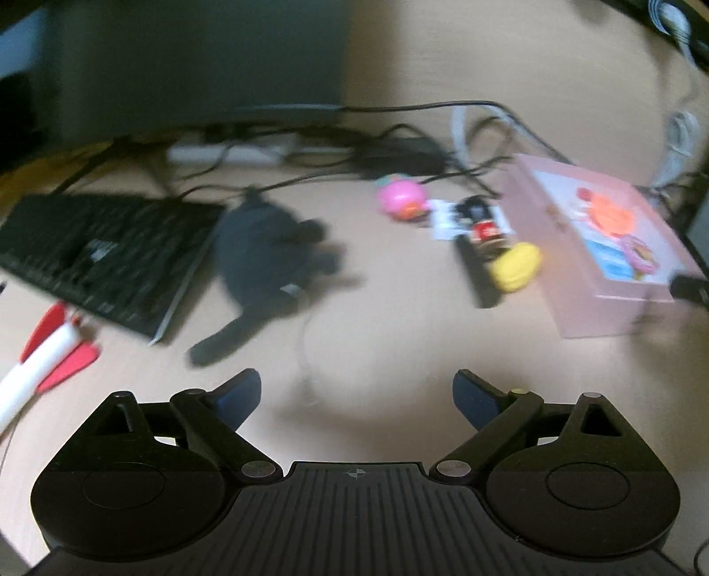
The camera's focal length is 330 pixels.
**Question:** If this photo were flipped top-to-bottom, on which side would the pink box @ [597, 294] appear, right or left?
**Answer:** right

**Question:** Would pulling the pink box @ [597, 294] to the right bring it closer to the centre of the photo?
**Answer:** no

